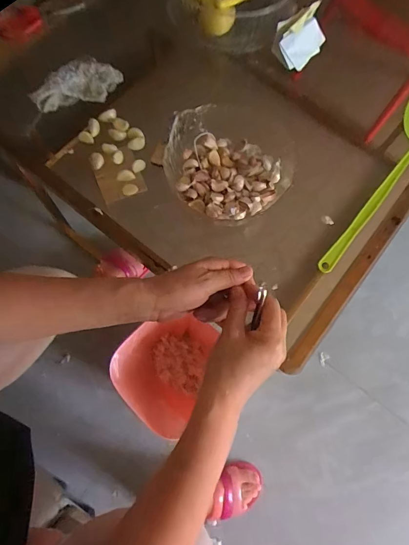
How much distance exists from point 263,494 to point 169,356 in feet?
1.296

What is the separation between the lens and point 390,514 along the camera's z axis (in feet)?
2.626

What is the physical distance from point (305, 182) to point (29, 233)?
86.9 centimetres

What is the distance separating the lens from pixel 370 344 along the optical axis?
0.917m

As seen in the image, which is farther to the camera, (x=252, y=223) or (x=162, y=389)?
(x=252, y=223)

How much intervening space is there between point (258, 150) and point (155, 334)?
426 millimetres

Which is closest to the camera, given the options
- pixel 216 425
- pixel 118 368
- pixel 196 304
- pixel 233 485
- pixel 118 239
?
pixel 216 425

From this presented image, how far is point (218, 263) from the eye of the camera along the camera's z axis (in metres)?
0.395

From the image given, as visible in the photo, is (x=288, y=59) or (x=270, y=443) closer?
(x=288, y=59)

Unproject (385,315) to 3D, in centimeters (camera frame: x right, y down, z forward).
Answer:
(48.2, 11.4, 93.0)

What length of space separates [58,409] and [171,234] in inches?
22.70

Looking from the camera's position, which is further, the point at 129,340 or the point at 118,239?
the point at 129,340

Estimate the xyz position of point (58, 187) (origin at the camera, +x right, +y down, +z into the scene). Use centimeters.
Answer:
(-24.2, -14.1, 58.1)

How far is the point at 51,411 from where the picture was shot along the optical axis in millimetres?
842

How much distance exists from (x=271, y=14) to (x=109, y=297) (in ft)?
1.892

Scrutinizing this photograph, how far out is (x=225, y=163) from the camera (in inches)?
22.70

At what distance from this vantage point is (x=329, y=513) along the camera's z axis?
2.646 ft

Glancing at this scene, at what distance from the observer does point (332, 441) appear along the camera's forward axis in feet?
2.769

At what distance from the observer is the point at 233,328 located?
36.3cm

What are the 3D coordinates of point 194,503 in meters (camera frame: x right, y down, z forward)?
(-0.009, 0.205, 0.310)

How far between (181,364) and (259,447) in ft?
0.920

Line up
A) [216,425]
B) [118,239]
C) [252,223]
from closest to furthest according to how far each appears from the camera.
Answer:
[216,425] < [118,239] < [252,223]

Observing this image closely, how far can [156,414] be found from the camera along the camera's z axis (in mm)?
631
